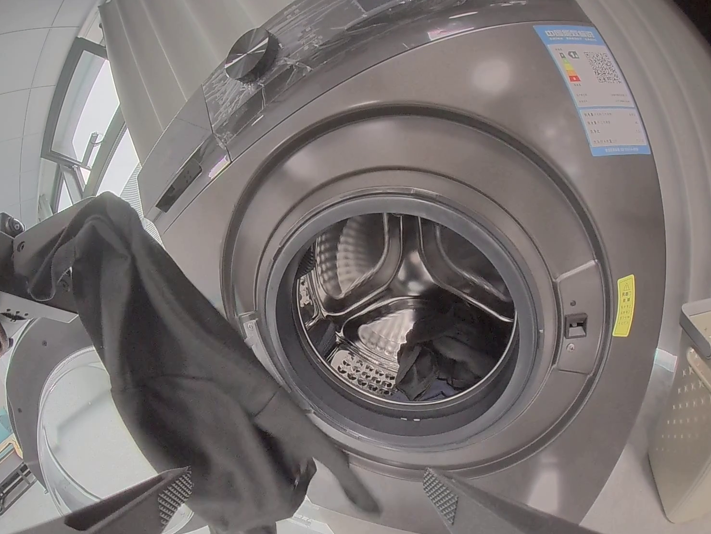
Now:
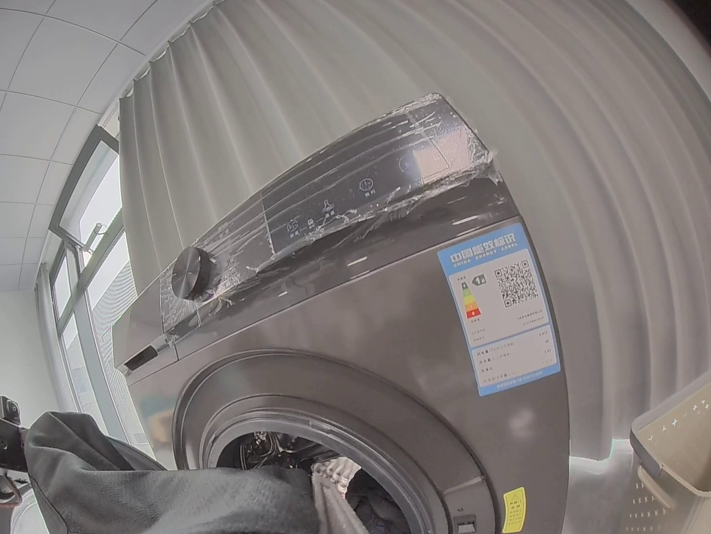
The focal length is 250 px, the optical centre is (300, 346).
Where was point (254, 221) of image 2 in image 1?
out of view
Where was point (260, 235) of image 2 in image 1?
[344, 3]
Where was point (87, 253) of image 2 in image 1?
[86, 170]
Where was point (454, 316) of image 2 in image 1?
[559, 76]
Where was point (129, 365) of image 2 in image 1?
[162, 204]
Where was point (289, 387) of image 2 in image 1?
[384, 153]
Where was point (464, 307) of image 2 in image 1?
[566, 72]
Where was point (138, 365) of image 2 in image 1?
[175, 199]
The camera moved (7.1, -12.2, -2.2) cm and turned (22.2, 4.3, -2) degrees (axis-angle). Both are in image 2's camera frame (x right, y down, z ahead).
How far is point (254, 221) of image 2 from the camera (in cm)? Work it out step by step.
In image 1: out of view, so can't triangulate
Estimated depth ≈ 22.5 cm
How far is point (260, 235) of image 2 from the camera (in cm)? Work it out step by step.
In image 1: (344, 3)
Lens distortion: too large to triangulate
Estimated depth ≈ 22.0 cm
